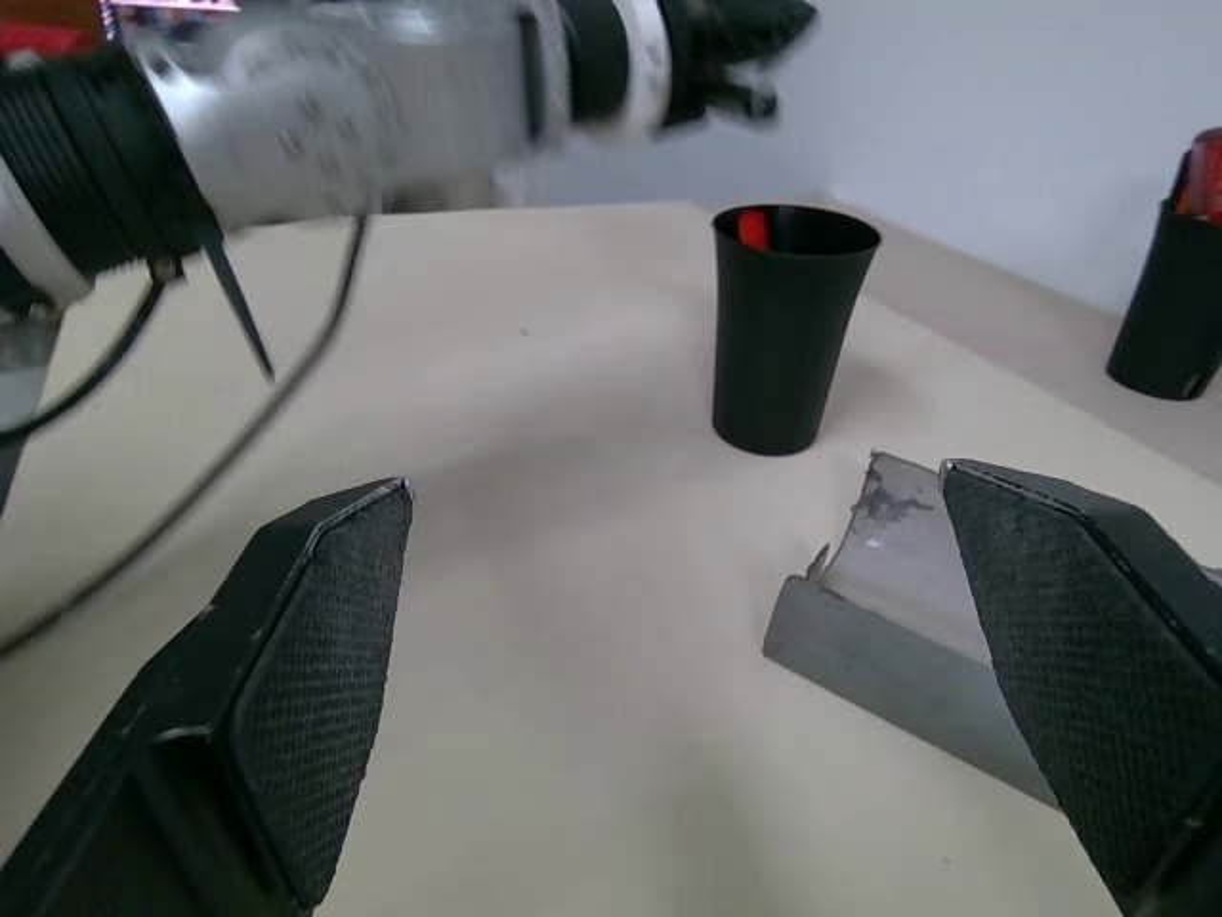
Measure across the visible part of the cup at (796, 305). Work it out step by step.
Physical size ≈ 12.5 cm
Endpoints: (796, 207), (796, 451)
Apparent size = 451 - 207 = 244 px
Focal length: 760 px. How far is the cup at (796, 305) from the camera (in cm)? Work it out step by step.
Depth = focal length * physical size / apparent size = 760 * 12.5 / 244 = 38.9 cm
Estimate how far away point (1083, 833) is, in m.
0.072
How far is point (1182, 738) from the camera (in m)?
0.060
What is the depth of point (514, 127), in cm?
23.8
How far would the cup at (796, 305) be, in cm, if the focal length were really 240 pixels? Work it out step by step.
Depth = focal length * physical size / apparent size = 240 * 12.5 / 244 = 12.3 cm
